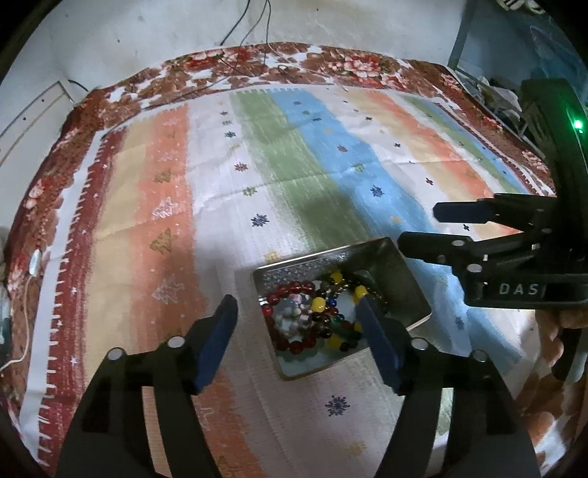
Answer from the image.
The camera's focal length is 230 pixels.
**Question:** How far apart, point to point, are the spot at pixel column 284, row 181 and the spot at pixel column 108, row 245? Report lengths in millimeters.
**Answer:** 290 mm

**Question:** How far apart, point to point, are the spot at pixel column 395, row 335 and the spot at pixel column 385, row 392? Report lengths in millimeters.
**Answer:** 161 mm

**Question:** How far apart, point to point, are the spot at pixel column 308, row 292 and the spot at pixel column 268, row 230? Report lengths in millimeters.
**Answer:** 100 mm

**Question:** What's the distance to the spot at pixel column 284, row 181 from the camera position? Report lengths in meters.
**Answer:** 0.335 m

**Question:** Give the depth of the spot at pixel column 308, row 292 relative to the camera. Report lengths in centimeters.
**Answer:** 22.5 cm

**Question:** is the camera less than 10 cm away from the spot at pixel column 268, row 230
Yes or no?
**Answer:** no

